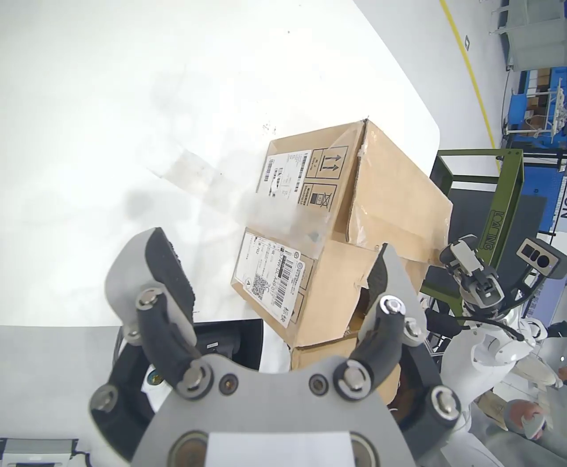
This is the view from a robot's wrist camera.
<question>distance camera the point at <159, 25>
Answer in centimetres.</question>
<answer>21.0 centimetres</answer>
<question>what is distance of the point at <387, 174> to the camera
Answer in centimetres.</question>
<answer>22.5 centimetres</answer>
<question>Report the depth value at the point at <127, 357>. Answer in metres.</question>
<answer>0.073 metres</answer>
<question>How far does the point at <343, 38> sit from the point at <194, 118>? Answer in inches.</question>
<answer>12.0 inches</answer>
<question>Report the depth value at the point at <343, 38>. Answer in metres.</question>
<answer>0.344 metres</answer>
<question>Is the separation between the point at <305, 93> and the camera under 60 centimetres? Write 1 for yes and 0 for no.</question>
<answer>1</answer>
